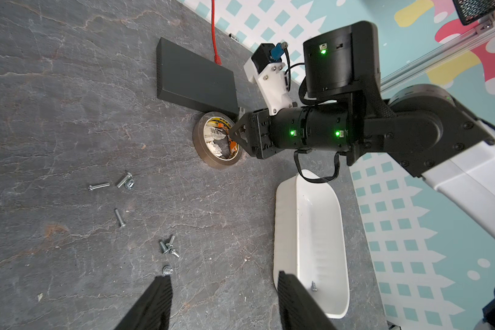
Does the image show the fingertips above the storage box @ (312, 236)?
no
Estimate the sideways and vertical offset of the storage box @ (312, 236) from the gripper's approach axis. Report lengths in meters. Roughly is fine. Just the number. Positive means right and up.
(0.21, -0.25)
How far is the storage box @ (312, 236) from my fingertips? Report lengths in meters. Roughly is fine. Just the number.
0.45
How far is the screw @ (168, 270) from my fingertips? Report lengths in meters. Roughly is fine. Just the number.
0.20
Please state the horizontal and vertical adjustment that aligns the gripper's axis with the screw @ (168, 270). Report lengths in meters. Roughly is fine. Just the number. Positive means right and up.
(-0.07, -0.14)
